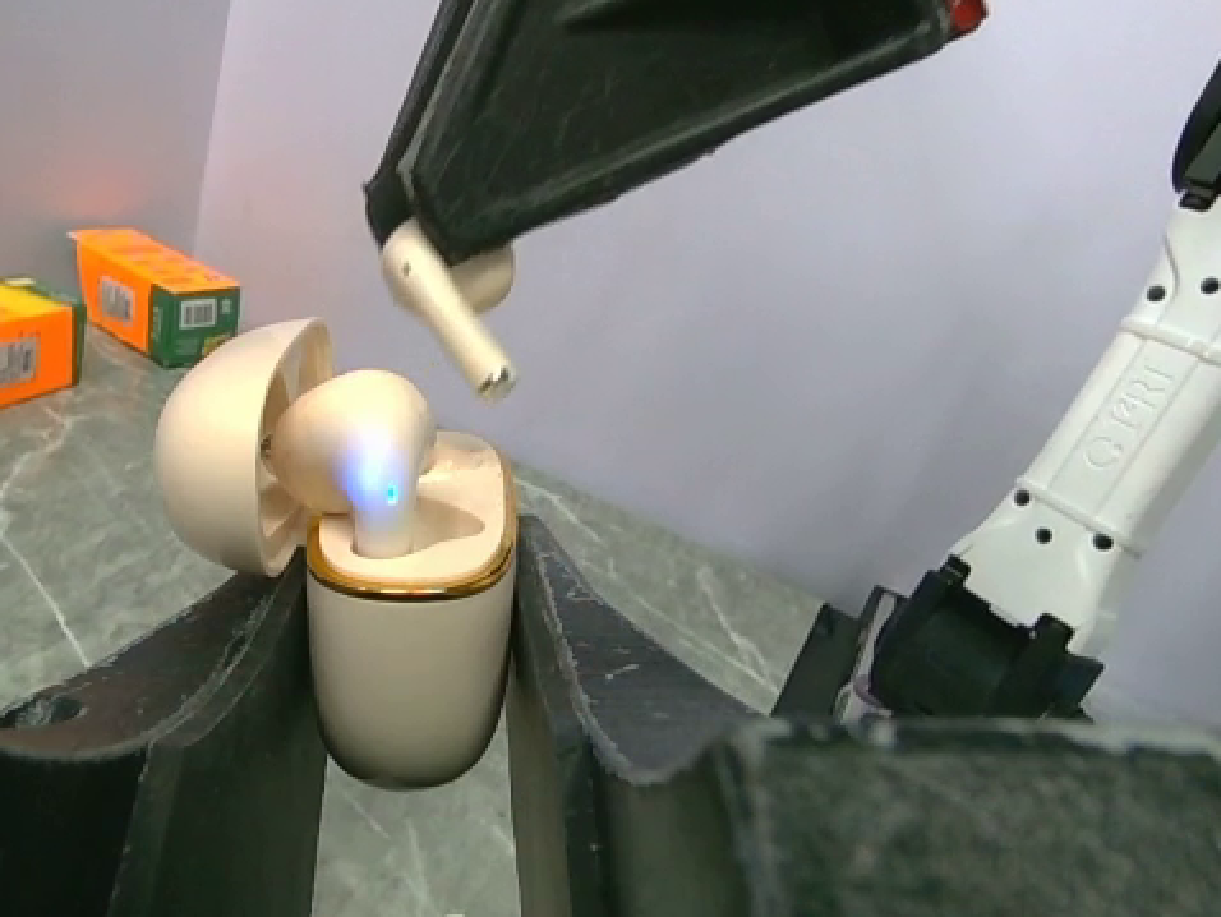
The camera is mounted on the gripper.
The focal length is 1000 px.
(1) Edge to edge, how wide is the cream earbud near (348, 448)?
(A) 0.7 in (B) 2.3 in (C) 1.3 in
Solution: (A) 0.7 in
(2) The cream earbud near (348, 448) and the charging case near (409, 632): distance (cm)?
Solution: 1.9 cm.
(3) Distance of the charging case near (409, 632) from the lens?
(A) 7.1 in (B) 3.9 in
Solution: (B) 3.9 in
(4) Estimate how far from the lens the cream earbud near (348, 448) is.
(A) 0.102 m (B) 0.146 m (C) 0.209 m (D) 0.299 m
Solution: (A) 0.102 m
